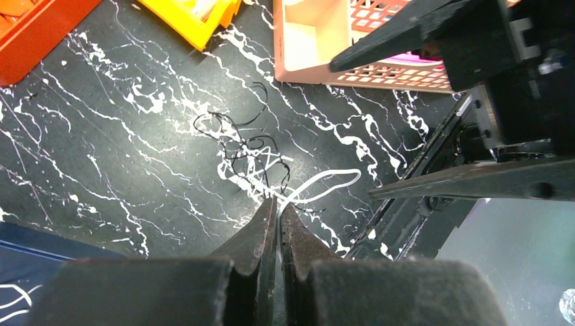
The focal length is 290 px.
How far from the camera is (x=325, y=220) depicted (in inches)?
16.03

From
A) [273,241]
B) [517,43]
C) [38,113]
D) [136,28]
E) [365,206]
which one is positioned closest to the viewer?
[273,241]

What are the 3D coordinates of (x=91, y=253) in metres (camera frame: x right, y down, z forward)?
(-0.196, 0.090, 0.298)

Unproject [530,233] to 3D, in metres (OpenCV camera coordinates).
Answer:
(0.464, 0.127, 0.541)

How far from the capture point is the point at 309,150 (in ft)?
1.32

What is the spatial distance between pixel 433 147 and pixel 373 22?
0.705 ft

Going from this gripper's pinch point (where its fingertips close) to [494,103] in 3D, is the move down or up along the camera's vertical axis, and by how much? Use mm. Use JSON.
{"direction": "up", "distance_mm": 56}

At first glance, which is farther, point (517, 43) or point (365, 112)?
point (365, 112)

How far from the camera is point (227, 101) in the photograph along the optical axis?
0.37 metres

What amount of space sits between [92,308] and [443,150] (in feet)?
1.72

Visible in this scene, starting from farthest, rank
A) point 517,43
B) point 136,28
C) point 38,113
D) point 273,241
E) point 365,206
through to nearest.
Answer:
point 365,206
point 136,28
point 38,113
point 517,43
point 273,241

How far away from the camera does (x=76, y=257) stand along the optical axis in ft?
0.90

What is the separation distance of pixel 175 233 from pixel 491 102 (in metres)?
0.33

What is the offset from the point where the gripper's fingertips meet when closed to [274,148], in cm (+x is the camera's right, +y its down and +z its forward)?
(-0.7, -4.1, 23.9)

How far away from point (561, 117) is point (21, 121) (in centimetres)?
43.8

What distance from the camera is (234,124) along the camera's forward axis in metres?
0.37

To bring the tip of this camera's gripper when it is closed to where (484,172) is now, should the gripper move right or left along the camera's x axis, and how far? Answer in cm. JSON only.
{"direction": "right", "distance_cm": 10.3}

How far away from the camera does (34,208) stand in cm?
30.3

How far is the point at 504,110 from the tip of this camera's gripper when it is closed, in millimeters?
148

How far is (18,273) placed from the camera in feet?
0.96

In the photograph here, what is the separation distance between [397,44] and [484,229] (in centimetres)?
47.6

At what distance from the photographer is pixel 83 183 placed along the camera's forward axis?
317mm

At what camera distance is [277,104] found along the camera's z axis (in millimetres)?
391

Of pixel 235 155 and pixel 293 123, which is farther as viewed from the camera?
pixel 293 123

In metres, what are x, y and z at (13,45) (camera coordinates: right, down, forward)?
(-0.245, -0.109, 0.265)

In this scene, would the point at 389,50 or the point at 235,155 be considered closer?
the point at 389,50

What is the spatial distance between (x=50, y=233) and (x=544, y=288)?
0.80m
